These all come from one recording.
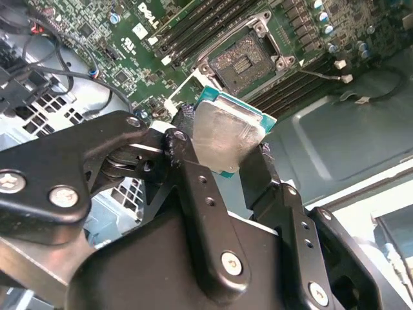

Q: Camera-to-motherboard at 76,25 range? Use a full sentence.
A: From the viewpoint of this photo, the motherboard at 76,25 is 0.268 meters away.
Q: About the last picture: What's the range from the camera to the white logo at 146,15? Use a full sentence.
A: The white logo at 146,15 appears at a camera distance of 0.262 meters.
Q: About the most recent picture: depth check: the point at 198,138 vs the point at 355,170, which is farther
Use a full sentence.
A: Of the point at 198,138 and the point at 355,170, the one farther from the camera is the point at 355,170.
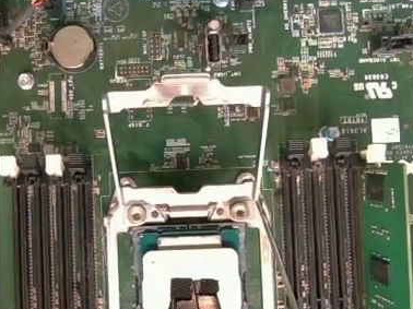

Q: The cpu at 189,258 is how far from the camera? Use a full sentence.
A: The camera is separated from the cpu at 189,258 by 0.195 meters.
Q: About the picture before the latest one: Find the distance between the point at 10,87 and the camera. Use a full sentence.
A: The distance from the camera to the point at 10,87 is 0.231 meters.
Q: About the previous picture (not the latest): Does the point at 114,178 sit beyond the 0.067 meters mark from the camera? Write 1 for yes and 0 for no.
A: 1
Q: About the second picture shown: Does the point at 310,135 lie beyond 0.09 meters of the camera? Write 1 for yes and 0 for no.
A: 1
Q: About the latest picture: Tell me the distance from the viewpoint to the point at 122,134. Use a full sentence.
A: The distance between the lens and the point at 122,134 is 0.201 meters.
